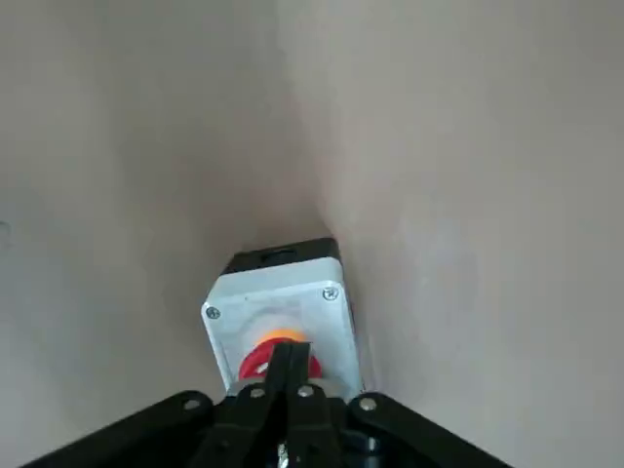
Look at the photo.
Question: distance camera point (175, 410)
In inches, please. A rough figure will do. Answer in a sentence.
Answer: Point (175, 410) appears at a camera distance of 4 in.

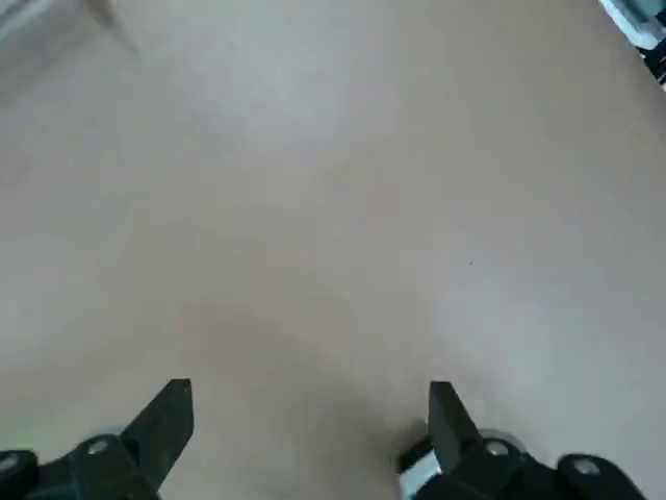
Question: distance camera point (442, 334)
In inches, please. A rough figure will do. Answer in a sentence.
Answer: Point (442, 334) appears at a camera distance of 20 in.

